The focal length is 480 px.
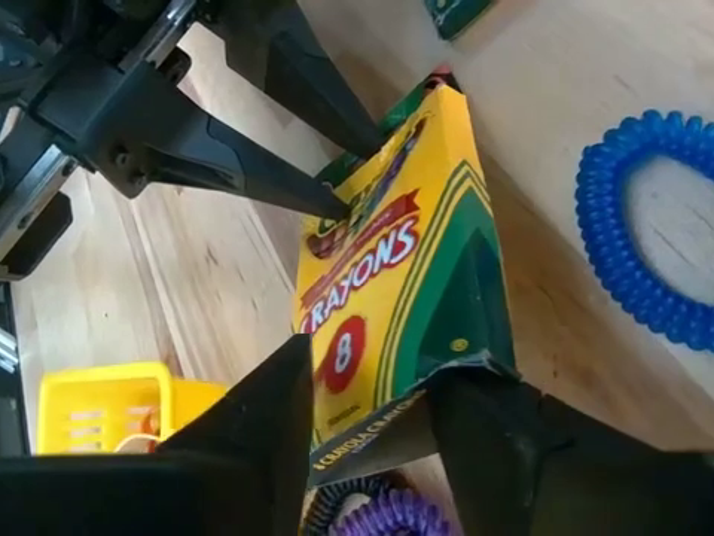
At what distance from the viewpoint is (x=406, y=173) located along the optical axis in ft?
0.430

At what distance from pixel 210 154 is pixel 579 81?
105 millimetres

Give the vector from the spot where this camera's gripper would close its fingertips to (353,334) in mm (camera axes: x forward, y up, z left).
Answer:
(3, 3, 5)

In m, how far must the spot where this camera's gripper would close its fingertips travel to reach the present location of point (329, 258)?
0.044

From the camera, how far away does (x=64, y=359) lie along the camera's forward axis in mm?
356

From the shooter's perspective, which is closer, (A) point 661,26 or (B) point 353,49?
(A) point 661,26

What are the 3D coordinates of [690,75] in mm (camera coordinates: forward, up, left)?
(116, 45, -78)

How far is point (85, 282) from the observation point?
0.344 metres

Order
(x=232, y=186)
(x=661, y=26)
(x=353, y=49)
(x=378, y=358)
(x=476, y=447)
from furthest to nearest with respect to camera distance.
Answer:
(x=353, y=49), (x=232, y=186), (x=661, y=26), (x=378, y=358), (x=476, y=447)

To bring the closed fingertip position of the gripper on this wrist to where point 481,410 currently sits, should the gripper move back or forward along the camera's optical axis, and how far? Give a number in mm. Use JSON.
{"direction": "back", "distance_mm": 34}

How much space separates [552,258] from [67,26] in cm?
14.8

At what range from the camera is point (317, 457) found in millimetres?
100

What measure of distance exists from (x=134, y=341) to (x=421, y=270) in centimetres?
23.7

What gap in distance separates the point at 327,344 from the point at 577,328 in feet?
0.210

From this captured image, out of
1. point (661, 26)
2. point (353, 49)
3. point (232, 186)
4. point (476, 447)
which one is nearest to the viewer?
point (476, 447)

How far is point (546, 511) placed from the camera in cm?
5.9

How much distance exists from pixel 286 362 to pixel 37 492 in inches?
2.14

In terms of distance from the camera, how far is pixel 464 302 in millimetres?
90

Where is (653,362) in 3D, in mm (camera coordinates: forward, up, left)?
(115, -22, -68)

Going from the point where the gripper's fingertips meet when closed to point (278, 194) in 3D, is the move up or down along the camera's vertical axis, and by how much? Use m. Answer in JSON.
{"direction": "up", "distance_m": 0.042}

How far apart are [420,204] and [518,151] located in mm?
45

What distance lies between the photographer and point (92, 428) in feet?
0.687

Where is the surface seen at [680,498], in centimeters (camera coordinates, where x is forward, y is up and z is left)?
(4.0, -1.9, -2.6)

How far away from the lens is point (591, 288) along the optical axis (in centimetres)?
12.5

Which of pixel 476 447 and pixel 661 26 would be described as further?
pixel 661 26

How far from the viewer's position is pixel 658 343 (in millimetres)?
115

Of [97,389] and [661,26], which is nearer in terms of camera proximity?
[661,26]
